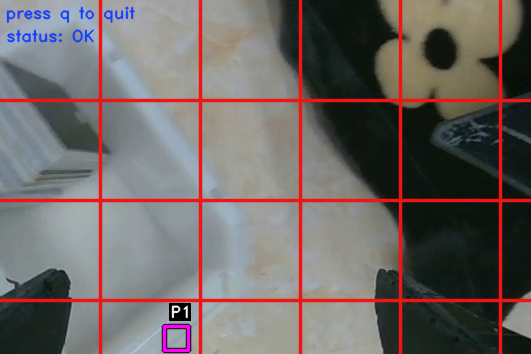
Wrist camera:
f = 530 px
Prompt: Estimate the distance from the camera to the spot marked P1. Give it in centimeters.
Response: 29.3

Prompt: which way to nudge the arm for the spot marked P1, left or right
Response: left

